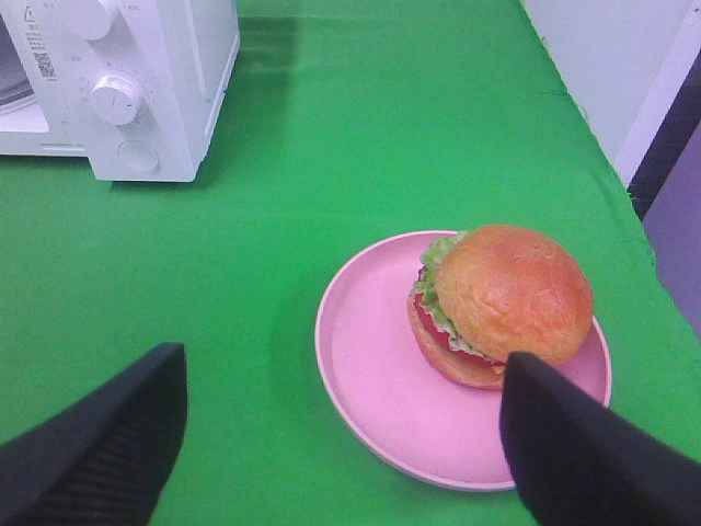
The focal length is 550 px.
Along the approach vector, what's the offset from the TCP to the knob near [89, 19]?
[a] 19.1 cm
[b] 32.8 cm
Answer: [b]
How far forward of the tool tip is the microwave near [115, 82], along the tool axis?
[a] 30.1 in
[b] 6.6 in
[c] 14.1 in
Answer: [c]
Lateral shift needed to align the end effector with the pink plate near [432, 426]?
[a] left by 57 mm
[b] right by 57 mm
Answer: [b]
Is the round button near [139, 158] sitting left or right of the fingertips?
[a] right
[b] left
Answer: [b]
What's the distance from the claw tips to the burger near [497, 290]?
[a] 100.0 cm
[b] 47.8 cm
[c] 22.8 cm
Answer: [c]
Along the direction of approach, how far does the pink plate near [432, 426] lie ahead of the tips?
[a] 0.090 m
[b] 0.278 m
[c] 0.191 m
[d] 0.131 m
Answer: [c]
